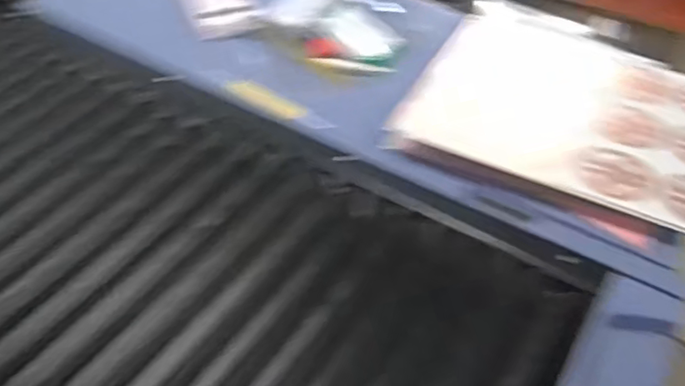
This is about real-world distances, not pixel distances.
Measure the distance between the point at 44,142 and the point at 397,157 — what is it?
0.411 meters

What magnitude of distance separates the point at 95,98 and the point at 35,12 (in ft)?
0.701

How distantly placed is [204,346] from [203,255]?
109mm

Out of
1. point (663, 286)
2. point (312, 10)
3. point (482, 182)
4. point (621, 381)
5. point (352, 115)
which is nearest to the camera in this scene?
point (621, 381)

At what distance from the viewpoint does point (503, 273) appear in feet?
1.994

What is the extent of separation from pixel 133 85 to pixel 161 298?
331 millimetres

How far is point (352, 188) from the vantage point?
0.708 metres

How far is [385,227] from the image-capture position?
2.193 ft

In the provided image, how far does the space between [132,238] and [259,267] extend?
0.144m

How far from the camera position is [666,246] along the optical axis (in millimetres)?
611

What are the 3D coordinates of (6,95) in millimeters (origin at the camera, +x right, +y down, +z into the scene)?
(-419, -121, 864)

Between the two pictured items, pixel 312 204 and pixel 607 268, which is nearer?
pixel 607 268

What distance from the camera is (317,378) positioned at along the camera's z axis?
0.572 meters

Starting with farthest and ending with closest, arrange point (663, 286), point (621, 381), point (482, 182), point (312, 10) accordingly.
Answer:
point (312, 10)
point (482, 182)
point (663, 286)
point (621, 381)

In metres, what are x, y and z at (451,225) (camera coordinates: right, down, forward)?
(0.119, 0.036, 0.656)

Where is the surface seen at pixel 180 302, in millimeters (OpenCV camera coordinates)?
(-156, 110, 641)

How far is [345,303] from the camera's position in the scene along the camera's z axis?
0.614m

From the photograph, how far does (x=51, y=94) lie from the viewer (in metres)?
0.851

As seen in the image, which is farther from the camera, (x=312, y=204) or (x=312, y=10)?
(x=312, y=10)

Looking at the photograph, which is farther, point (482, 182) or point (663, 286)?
point (482, 182)

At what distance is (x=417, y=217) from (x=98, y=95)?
1.465ft

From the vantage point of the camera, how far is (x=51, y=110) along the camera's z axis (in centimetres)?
82.8

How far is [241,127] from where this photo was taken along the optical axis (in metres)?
0.792
